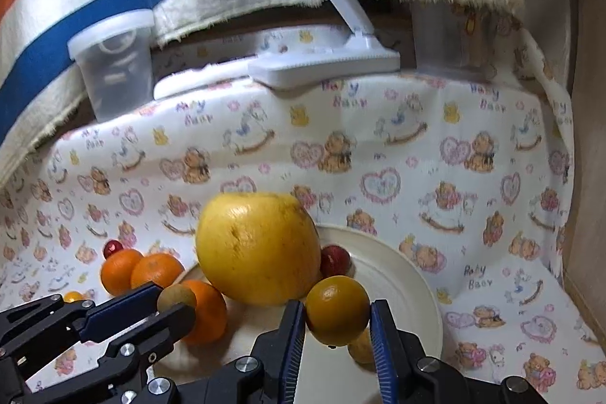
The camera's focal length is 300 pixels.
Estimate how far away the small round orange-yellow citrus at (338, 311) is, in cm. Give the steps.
Actual size ≈ 2.9 cm
Opposite edges: (330, 277), (346, 344)
Size in the image = √((346 − 330)² + (344 − 277)²) = 69 px
Distance from the camera = focal length × actual size ÷ size in the image = 300 × 2.9 ÷ 69 = 12.6 cm
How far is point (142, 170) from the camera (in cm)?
24.7
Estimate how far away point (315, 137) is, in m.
0.242
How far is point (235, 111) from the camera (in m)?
0.226
